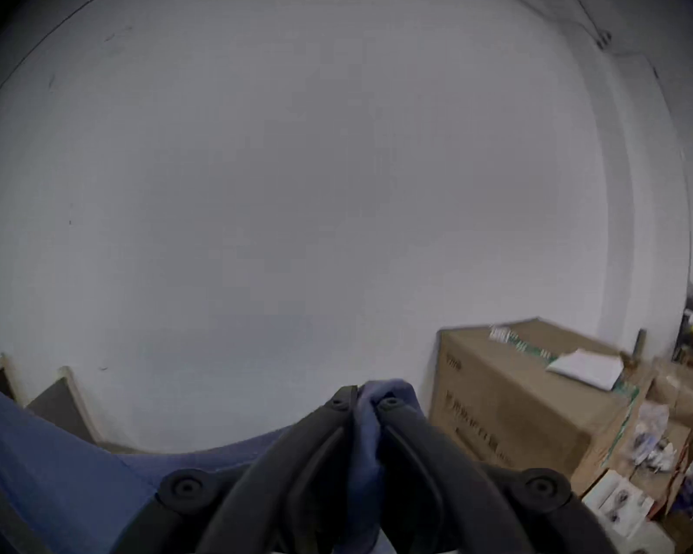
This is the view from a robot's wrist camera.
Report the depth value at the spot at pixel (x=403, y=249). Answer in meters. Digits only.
0.734
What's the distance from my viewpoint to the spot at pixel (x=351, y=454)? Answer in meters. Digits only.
0.077
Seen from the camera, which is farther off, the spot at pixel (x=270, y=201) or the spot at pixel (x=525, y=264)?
spot at pixel (x=525, y=264)
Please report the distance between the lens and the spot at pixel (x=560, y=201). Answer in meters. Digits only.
0.822
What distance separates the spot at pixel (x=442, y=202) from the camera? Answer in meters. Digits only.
0.732
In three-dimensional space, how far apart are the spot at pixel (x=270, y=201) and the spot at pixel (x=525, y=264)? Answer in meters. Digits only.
0.967
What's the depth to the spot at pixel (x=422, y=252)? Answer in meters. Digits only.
0.747
